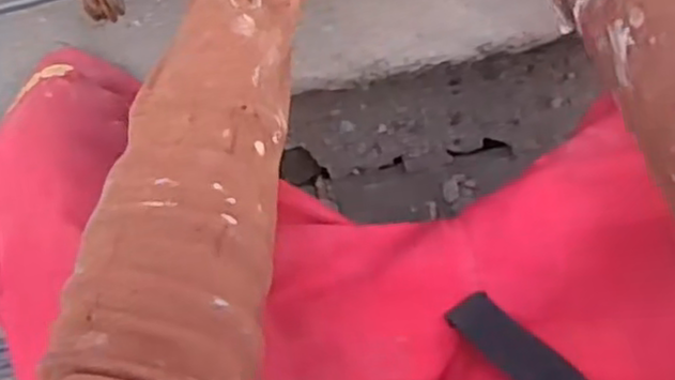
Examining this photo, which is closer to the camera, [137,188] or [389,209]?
[137,188]

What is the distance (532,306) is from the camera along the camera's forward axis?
0.434 meters

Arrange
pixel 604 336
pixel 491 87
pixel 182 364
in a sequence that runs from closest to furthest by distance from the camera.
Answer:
pixel 182 364 < pixel 604 336 < pixel 491 87

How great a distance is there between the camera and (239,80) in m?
0.328

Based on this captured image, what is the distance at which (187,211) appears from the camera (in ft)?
0.983

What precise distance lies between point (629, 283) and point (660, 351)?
1.32 inches

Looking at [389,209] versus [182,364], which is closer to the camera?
[182,364]

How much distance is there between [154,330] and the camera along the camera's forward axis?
28.1cm

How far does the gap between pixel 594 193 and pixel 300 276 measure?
158 mm

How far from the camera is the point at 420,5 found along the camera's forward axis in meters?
0.514

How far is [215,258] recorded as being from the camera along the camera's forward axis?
0.988 ft

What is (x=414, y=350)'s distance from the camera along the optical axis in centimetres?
42.7

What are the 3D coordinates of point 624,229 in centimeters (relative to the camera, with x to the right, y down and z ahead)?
(13.7, 1.9, 42.5)

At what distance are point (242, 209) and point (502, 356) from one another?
177 millimetres

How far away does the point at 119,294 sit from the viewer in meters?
0.281

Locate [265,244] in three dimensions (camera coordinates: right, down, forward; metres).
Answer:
(-0.031, 0.023, 0.322)

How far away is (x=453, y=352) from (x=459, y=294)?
3.1 centimetres

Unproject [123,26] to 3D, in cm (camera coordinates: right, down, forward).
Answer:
(-14.3, -11.1, 49.1)

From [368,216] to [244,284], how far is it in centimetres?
39.3

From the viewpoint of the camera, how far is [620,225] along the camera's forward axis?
16.76 inches

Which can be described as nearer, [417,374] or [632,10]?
[632,10]

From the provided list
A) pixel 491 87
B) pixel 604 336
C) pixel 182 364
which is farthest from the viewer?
pixel 491 87

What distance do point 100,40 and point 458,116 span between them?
33.4 centimetres
